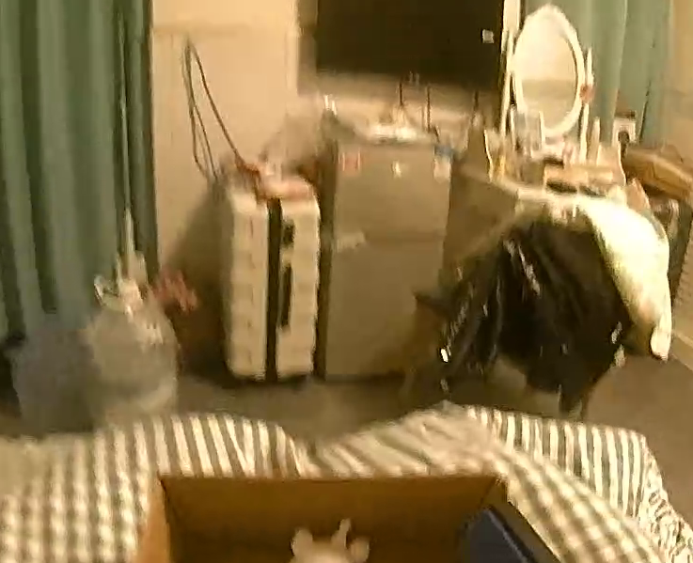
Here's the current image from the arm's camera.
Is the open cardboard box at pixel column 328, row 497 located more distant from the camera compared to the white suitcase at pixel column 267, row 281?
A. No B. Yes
A
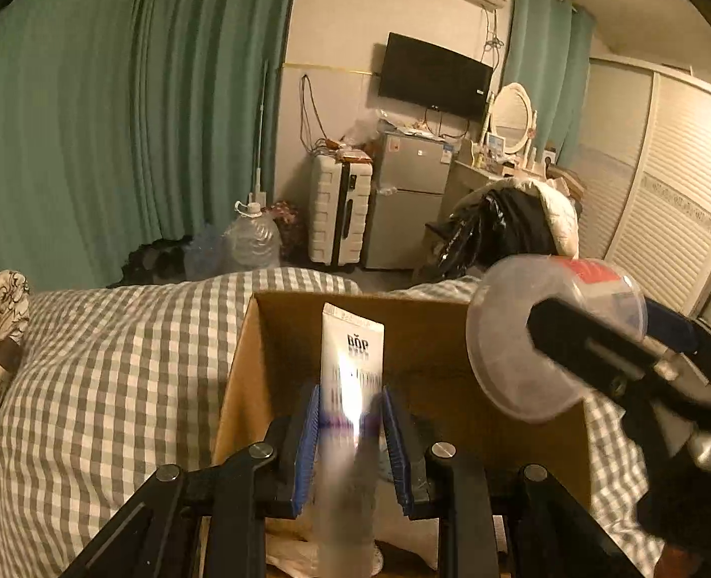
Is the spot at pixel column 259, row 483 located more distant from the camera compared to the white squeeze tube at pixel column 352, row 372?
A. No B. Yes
A
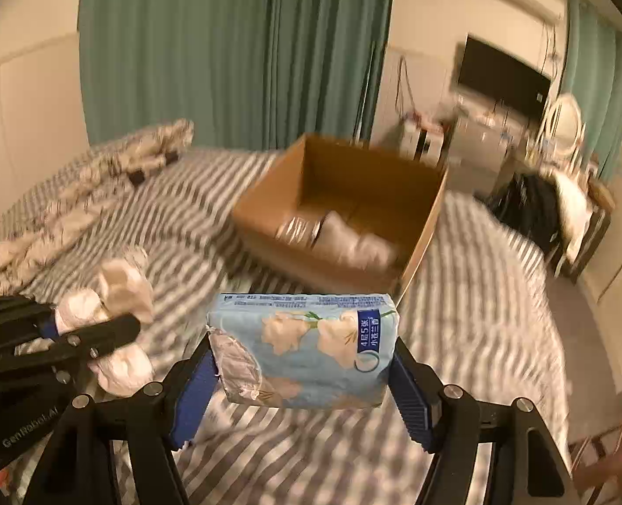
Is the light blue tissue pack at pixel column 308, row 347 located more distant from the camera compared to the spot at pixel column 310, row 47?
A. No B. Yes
A
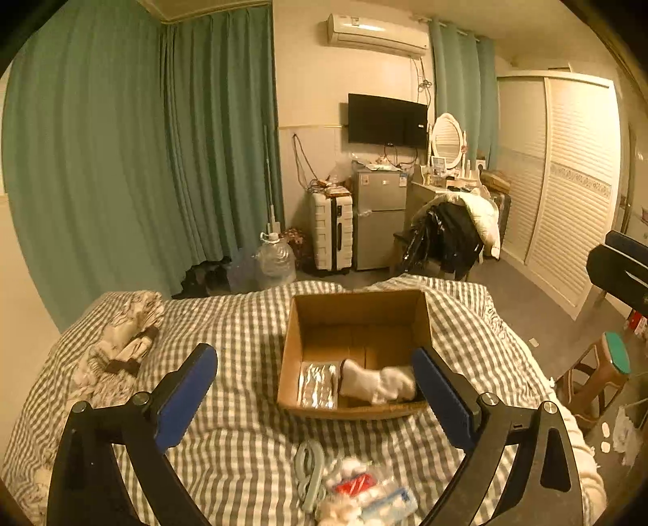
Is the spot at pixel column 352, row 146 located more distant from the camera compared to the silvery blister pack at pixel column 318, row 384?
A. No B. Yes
B
